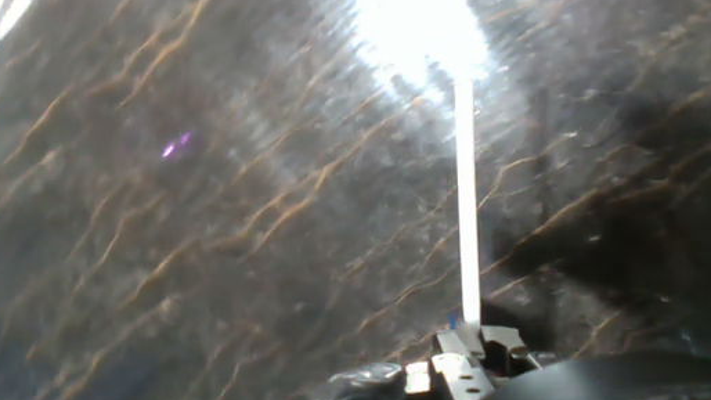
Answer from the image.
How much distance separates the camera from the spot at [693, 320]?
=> About 42.1 centimetres
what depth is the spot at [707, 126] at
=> About 39.3 centimetres
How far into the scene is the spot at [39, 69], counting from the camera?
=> About 49.1 centimetres
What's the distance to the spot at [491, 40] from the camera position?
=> About 41.1 centimetres
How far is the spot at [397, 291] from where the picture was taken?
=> About 46.3 centimetres
